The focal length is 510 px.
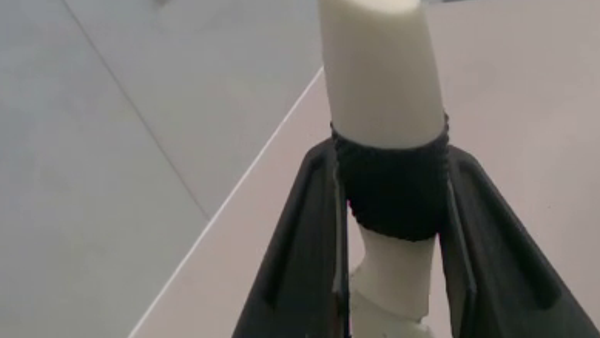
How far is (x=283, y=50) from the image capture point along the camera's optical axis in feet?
2.792

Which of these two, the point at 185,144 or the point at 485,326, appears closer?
the point at 485,326

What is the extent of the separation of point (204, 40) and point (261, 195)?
8.79 inches

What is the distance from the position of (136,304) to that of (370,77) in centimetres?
59.4

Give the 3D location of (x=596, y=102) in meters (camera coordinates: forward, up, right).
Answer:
(0.622, 0.087, 0.386)

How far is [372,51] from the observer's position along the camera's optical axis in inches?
3.31

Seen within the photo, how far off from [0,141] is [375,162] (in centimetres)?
48.2

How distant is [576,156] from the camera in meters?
0.564

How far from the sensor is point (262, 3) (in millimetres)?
804

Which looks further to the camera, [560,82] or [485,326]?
[560,82]

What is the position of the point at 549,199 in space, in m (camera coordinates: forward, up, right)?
(0.529, -0.034, 0.275)

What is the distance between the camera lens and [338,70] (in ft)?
0.292

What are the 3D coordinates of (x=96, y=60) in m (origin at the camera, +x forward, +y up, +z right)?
(0.560, 0.114, -0.214)

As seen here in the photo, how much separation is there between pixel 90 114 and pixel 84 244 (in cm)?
13.7

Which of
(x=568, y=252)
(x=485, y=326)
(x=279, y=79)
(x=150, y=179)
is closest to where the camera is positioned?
(x=485, y=326)

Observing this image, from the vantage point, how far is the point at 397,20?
81 mm

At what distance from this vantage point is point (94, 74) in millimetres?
559

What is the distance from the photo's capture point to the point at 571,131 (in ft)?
1.966

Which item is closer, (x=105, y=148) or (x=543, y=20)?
(x=105, y=148)

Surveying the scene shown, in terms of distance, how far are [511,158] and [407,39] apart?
0.572m

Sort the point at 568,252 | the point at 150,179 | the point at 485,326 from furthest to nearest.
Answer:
1. the point at 150,179
2. the point at 568,252
3. the point at 485,326

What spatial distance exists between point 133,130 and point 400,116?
1.816 feet

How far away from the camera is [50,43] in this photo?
519mm
